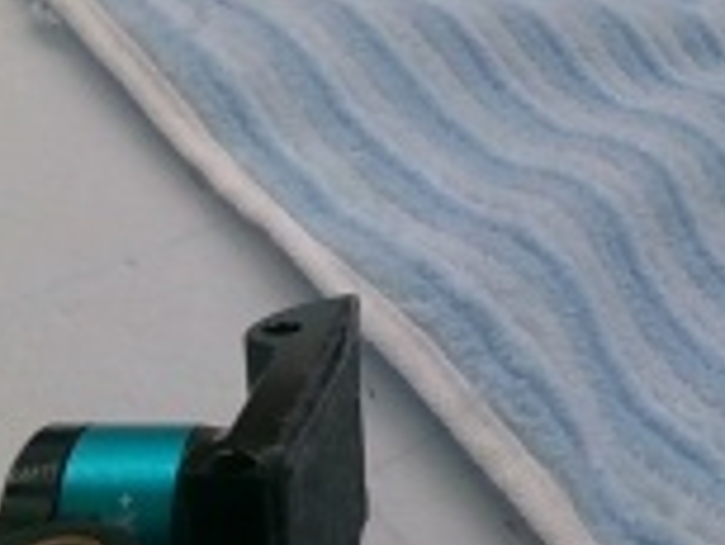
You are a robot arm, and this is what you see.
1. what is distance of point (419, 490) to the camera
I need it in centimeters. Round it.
16 centimeters
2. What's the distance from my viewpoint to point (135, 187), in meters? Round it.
0.20 meters
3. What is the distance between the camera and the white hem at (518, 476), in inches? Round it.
6 inches
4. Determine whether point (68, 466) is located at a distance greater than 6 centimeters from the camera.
Yes
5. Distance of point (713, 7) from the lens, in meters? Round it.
0.27 meters
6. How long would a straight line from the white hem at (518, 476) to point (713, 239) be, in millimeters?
76 millimeters
